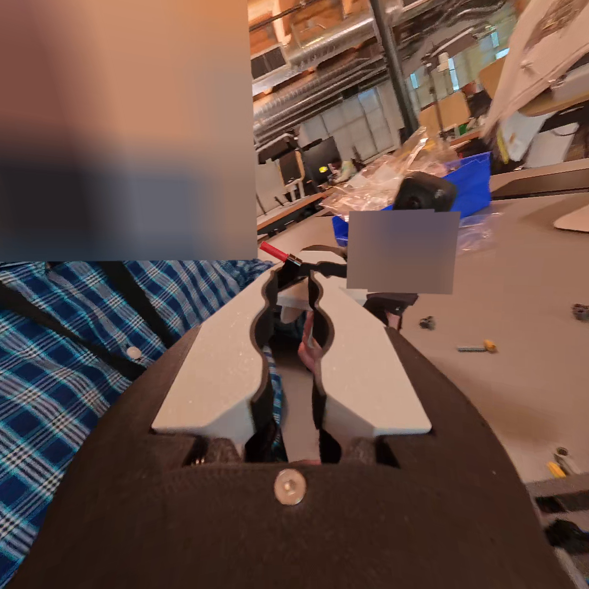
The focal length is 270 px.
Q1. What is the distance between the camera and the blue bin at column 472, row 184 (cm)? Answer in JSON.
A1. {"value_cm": 55.0}

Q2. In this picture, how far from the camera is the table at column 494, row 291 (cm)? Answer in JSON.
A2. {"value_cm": 32.8}

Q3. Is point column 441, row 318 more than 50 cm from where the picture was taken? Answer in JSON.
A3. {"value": false}

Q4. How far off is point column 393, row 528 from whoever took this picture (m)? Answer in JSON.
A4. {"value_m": 0.044}

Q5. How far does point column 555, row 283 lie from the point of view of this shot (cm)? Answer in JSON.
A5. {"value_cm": 29.5}

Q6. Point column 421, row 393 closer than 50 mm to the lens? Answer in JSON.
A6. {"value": false}

